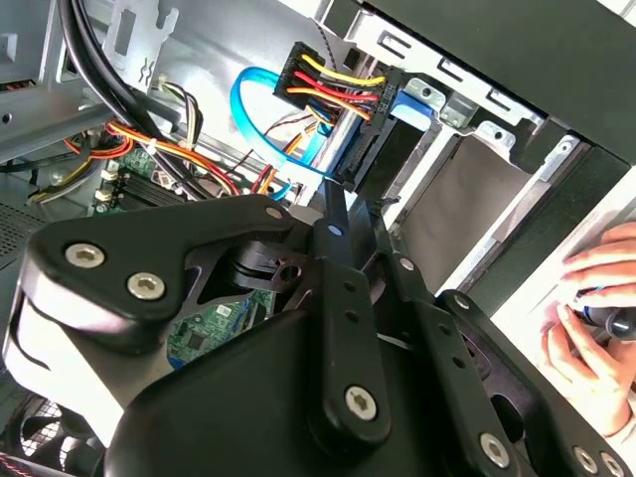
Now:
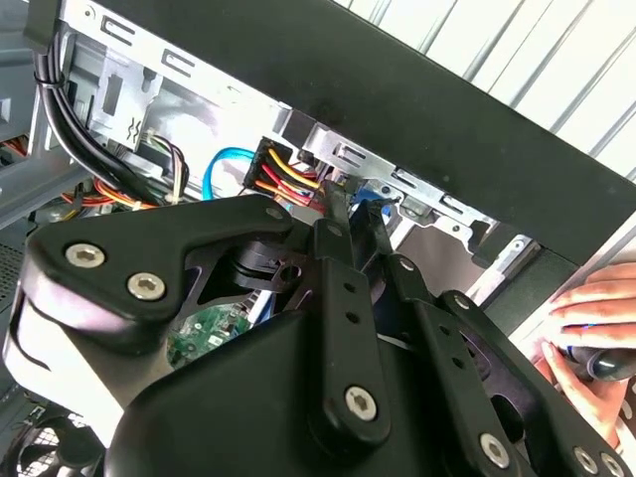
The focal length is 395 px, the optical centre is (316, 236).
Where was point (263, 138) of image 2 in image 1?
[296, 44]
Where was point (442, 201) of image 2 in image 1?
[489, 97]
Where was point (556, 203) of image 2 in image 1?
[611, 93]
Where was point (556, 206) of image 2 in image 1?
[610, 96]
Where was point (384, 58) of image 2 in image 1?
out of view
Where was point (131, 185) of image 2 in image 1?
[146, 125]
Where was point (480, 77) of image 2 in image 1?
hidden
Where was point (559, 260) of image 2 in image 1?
[610, 161]
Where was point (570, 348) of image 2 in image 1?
[588, 309]
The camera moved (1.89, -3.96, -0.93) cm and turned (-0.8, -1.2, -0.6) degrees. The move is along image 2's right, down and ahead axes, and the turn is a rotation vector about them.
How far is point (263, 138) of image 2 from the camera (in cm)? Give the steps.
In image 1: (296, 44)
Lens distortion: small
Without the rotation = (296, 44) rotated by (0.8, 1.2, 0.6) degrees = (306, 37)
Shift in y = 37 − 138 = -101 px
Pixels from centre = 37 − 236 = -199 px
Depth = (focal length × move down − pixels from centre × move ahead) ÷ shift = (395 × (-3.96) − (-199) × (-0.93)) ÷ (-101) = (-1564.2 − 185.07) ÷ (-101) = -1749.27 ÷ (-101) = 17.3 cm
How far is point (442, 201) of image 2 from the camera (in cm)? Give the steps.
In image 1: (489, 97)
Lens distortion: small
Without the rotation = (489, 97) rotated by (0.8, 1.2, 0.6) degrees = (501, 91)
Shift in y = 91 − 201 = -110 px
Pixels from centre = 91 − 236 = -145 px
Depth = (focal length × move down − pixels from centre × move ahead) ÷ shift = (395 × (-3.96) − (-145) × (-0.93)) ÷ (-110) = (-1564.2 − 134.85) ÷ (-110) = -1699.05 ÷ (-110) = 15.4 cm
